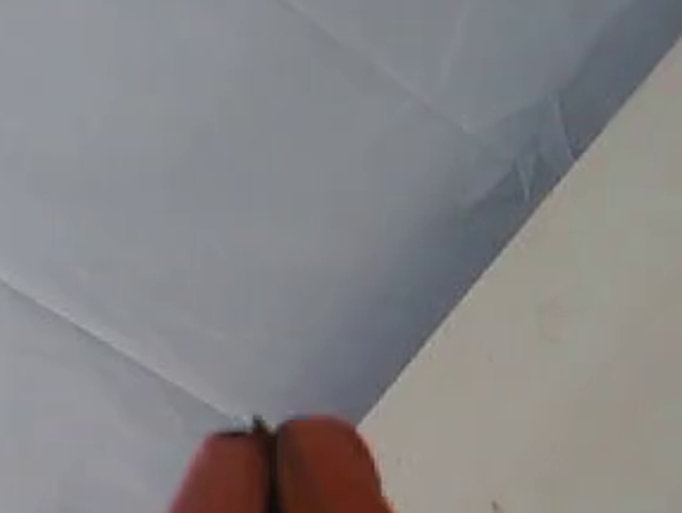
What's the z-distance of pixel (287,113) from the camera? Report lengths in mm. About 723 millimetres from the camera.
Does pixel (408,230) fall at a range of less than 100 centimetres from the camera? yes
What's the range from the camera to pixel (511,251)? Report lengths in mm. Close to 707 millimetres.
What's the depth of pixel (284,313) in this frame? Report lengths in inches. That's 30.2 inches.
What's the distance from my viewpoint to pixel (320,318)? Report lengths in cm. Around 77.2 centimetres.
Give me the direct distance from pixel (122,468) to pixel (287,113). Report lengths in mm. About 265 millimetres.
